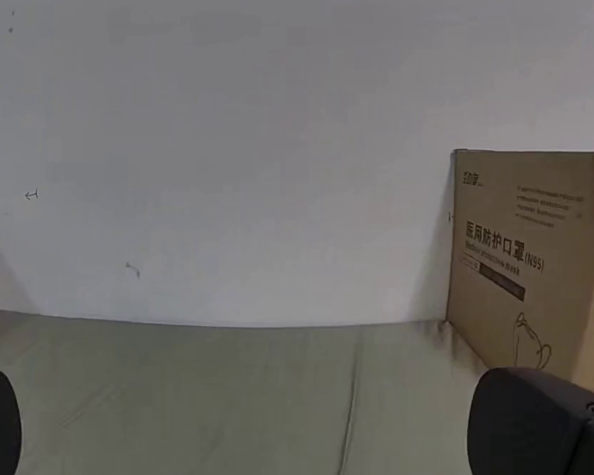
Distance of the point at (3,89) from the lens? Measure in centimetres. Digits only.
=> 96.9
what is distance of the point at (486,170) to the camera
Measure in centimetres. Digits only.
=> 91.2
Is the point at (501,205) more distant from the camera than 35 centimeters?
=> yes
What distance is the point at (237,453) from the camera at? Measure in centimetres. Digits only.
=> 61.1
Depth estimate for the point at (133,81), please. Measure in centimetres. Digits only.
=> 99.7
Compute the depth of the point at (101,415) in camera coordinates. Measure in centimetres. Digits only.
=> 66.9
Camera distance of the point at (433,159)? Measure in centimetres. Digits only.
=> 108.9
